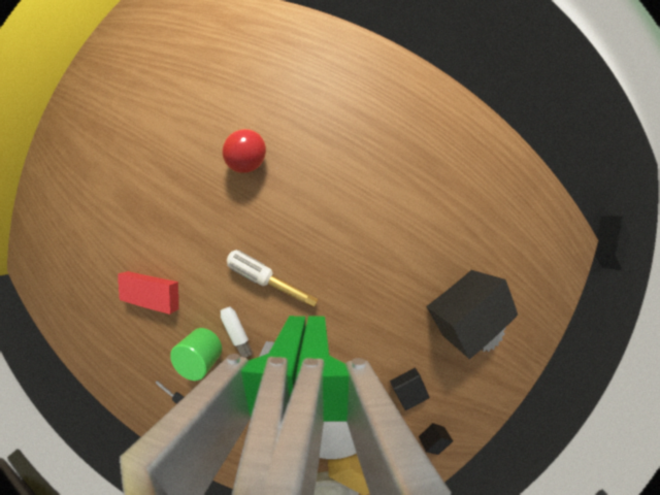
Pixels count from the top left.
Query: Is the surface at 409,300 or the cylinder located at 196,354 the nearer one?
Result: The cylinder located at 196,354, it seems.
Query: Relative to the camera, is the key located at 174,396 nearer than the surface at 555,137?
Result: Yes
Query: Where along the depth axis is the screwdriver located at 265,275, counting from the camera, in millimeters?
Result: Approximately 212 millimeters.
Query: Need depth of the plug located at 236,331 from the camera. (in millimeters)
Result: Its depth is about 220 millimeters.
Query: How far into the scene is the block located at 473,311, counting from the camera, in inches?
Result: 7.0 inches or so.
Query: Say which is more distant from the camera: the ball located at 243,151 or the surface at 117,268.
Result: I think the surface at 117,268.
